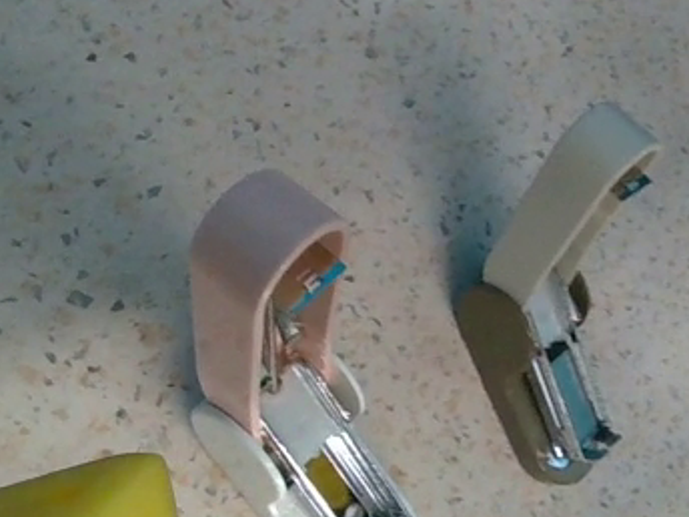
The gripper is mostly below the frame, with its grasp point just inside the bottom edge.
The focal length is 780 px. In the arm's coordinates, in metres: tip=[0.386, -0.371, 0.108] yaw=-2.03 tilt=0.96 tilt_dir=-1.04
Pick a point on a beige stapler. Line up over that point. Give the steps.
Beige stapler: pixel (565, 315)
Spot straight below the gripper: (173, 470)
Error right in the picture ≈ 0.095 m
Error up in the picture ≈ 0.039 m
Picture right, in the arm's axes = (cos(yaw), sin(yaw)) = (cos(-2.03), sin(-2.03)) = (-0.443, -0.896)
Picture up, in the arm's axes = (-sin(yaw), cos(yaw)) = (0.896, -0.443)
Move = error right × picture right + error up × picture up = 0.095 × (-0.443, -0.896) + 0.039 × (0.896, -0.443) = (-0.007, -0.102) m
Goal = tip + move = (0.386, -0.371) + (-0.007, -0.102) = (0.379, -0.473) m
Distance to move = √((-0.007)² + (-0.102)²) = 0.102 m
Lined up to begin with (within 0.02 m)? 0.102 ≥ 0.02, so no
